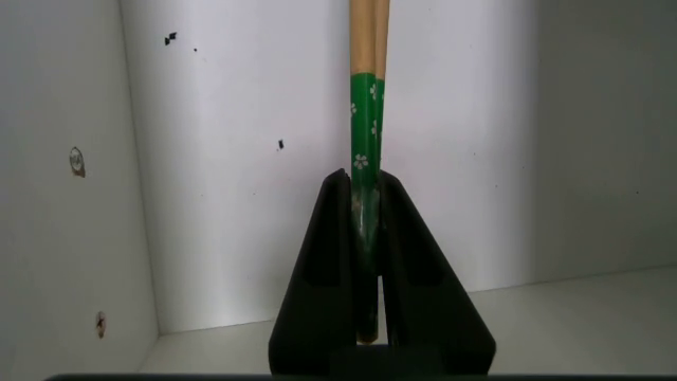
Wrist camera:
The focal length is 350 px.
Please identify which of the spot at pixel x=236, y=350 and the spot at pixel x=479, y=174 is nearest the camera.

spot at pixel x=236, y=350

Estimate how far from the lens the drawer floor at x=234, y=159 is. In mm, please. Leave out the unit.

191

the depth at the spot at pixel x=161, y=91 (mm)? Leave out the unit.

181

